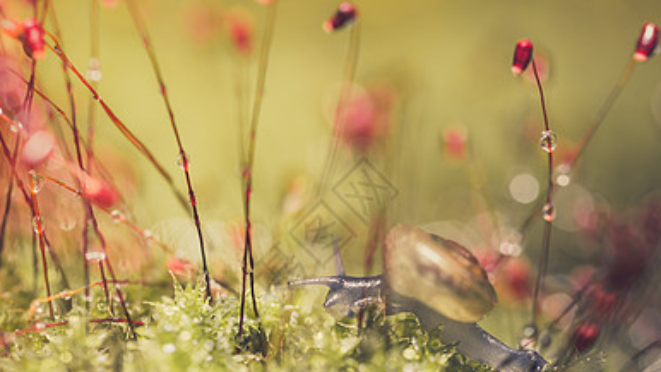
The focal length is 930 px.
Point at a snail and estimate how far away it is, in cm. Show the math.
Position in the image: (428, 294)
Edge pixels: (339, 259), (545, 362)
Apparent size = √((545 − 339)² + (362 − 259)²) = 230 px
True size ≈ 1.5 cm
Distance = focal length × true size / apparent size = 930 × 1.5 / 230 = 6.1 cm
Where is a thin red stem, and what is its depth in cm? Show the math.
Position in the image: (545, 208)
Edge pixels: (535, 60), (535, 335)
Apparent size = 335 − 60 = 275 px
True size ≈ 1.9 cm
Distance = focal length × true size / apparent size = 930 × 1.9 / 275 = 6.4 cm
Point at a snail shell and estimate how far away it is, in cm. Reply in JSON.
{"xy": [437, 275], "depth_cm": 5.8}
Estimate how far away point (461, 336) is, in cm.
6.1
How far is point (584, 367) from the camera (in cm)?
6.7
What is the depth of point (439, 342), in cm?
6.1
